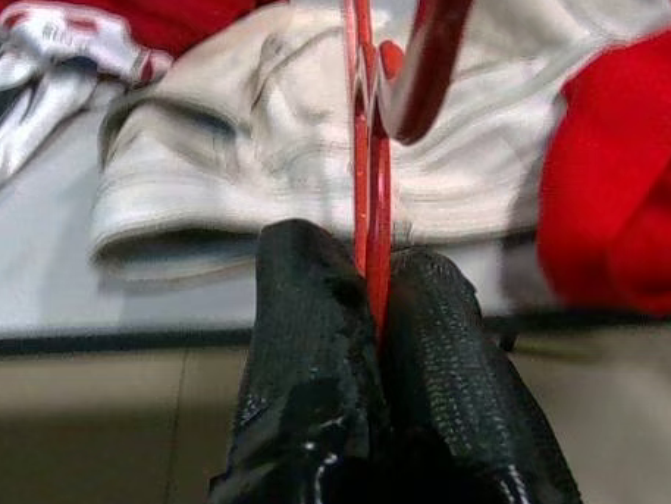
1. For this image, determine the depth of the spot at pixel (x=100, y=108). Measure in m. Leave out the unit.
0.375
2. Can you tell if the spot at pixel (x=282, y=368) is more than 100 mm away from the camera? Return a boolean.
False
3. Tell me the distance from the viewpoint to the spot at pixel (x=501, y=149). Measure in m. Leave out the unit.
0.317
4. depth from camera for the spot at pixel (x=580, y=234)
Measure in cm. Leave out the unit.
22.8
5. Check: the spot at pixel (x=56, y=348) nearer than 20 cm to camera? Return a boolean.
False
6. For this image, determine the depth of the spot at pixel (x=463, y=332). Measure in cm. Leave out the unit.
6.9
